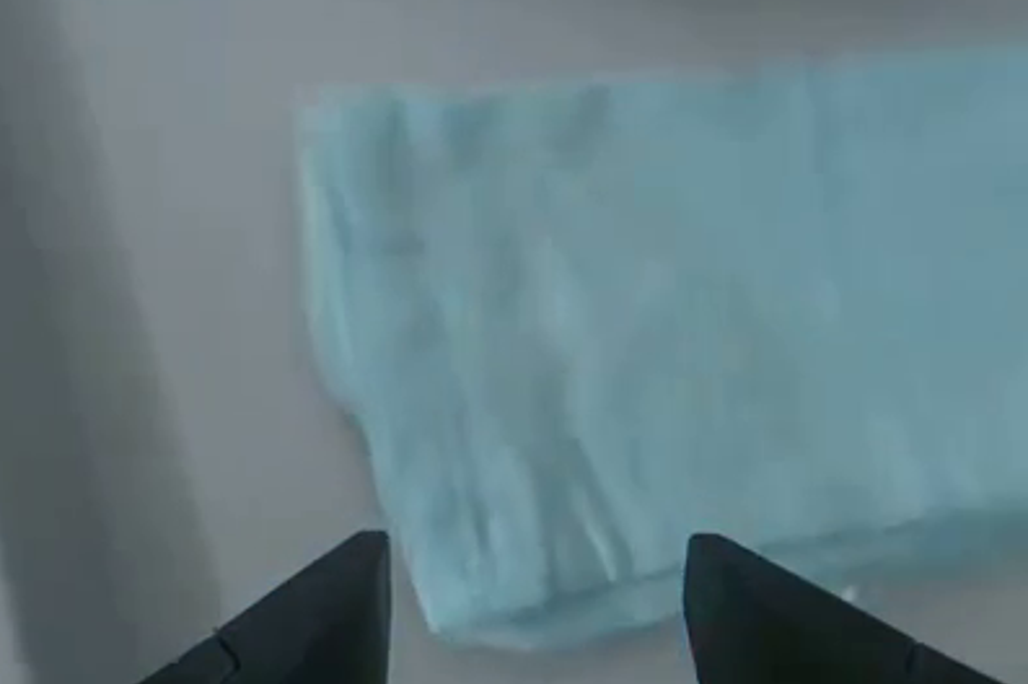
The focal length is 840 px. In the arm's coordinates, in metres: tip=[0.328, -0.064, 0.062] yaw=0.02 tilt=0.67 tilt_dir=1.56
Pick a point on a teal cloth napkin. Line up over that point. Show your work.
Teal cloth napkin: pixel (845, 309)
Where the gripper would land: (517, 625)
Gap right in the image ~ 0.077 m
Gap up in the image ~ 0.071 m
Image right, in the arm's axes = (cos(yaw), sin(yaw)) = (cos(0.02), sin(0.02)) = (1.000, 0.020)
Image up, in the arm's axes = (-sin(yaw), cos(yaw)) = (-0.020, 1.000)
Move = gap right * image right + gap up * image up = 0.077 * (1.000, 0.020) + 0.071 * (-0.020, 1.000) = (0.076, 0.073) m
Target = tip + move = (0.328, -0.064) + (0.076, 0.073) = (0.404, 0.009) m
Distance to move = sqrt(0.076**2 + 0.073**2) = 0.105 m
Already lined up (within 0.02 m)? 0.105 >= 0.02, so no
